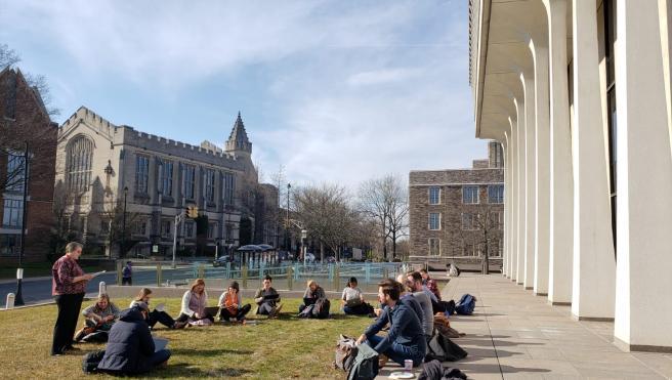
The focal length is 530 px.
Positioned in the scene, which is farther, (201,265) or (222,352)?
(201,265)

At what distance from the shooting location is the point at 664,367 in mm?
7004

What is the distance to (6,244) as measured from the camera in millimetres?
48219

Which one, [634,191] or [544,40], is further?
[544,40]

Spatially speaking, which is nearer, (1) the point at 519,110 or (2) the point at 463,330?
(2) the point at 463,330

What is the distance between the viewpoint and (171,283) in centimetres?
2530

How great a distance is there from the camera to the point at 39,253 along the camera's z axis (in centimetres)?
4900

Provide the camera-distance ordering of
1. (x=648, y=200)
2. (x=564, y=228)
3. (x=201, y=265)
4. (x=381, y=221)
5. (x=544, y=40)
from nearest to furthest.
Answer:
(x=648, y=200) < (x=564, y=228) < (x=544, y=40) < (x=201, y=265) < (x=381, y=221)

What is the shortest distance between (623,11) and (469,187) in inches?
2060

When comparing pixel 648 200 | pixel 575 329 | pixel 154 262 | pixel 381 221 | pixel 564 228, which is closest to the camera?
pixel 648 200

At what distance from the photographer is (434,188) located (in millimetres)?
60375

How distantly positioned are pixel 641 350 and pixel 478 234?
5046 centimetres

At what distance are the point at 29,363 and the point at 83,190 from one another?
73343 millimetres

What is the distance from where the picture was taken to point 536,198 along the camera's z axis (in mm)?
17656

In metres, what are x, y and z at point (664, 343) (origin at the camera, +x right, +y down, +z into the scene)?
(4.82, 2.26, 7.85)

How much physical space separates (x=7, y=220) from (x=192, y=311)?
45.1 meters

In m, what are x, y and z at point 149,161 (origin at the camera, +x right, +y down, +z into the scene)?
(-27.28, -4.19, 78.00)

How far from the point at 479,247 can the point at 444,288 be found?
111 ft

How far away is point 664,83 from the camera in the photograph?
317 inches

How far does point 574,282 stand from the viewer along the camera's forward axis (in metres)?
11.4

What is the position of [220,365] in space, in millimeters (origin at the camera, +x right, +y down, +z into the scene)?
(-1688, 2566, 7828)

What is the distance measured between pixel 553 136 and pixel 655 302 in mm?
7020

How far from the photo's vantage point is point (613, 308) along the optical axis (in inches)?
442
